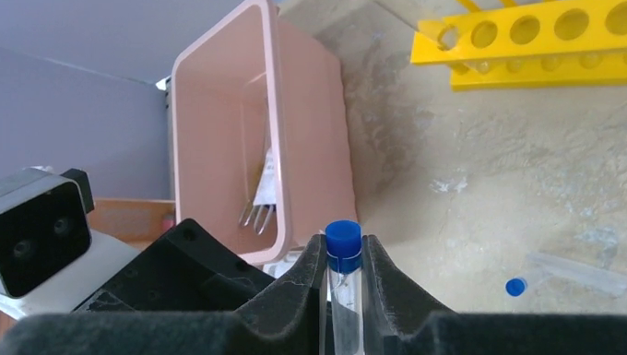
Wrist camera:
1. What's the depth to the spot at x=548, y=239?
Approximately 34.4 centimetres
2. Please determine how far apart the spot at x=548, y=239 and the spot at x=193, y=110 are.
Approximately 46.6 centimetres
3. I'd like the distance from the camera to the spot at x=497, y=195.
Approximately 38.2 centimetres
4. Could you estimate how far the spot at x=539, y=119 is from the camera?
Approximately 36.0 centimetres
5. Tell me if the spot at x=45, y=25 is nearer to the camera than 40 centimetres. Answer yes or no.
No
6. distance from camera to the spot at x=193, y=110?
Approximately 57.3 centimetres
